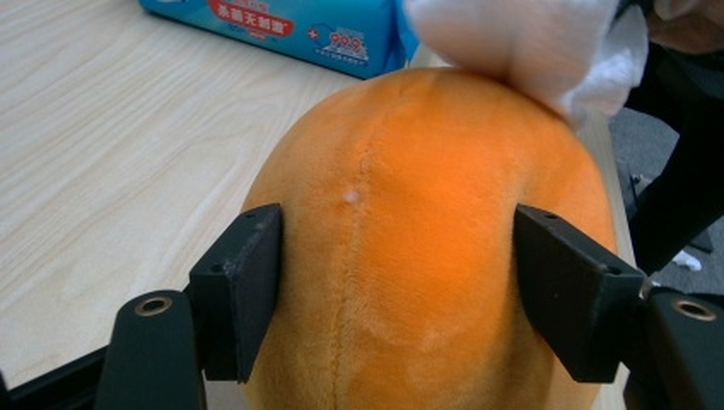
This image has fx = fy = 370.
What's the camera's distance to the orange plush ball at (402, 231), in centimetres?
7.7
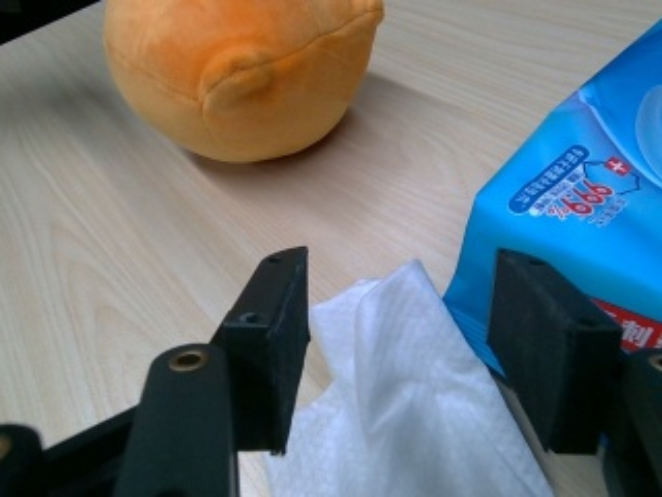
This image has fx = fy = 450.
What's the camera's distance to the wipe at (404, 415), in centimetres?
13.8
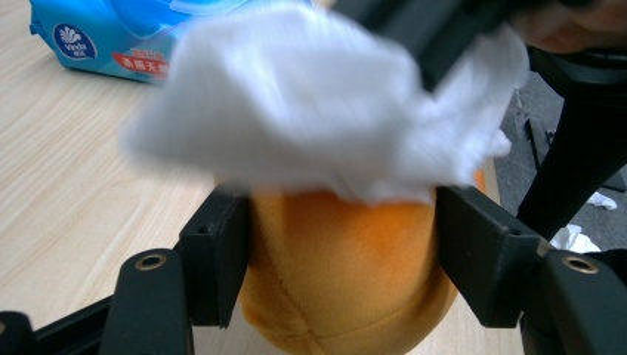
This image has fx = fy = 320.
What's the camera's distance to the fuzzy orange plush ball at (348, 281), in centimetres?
7.9
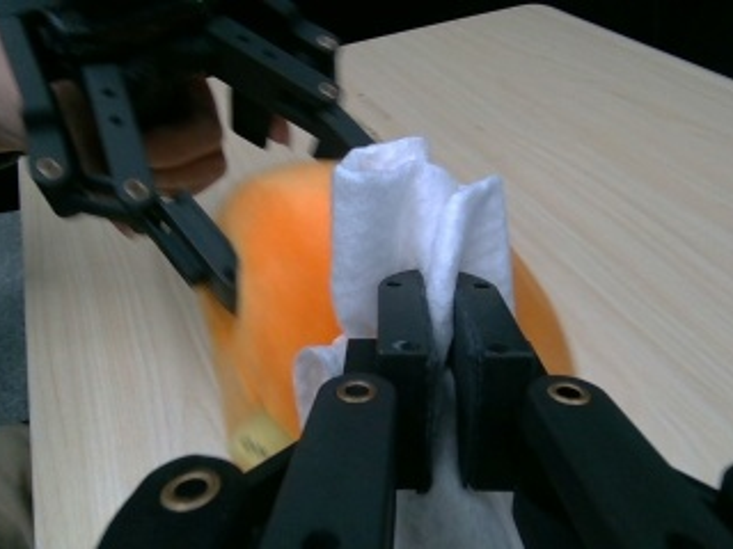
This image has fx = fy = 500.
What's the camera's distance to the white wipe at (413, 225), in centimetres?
10.7
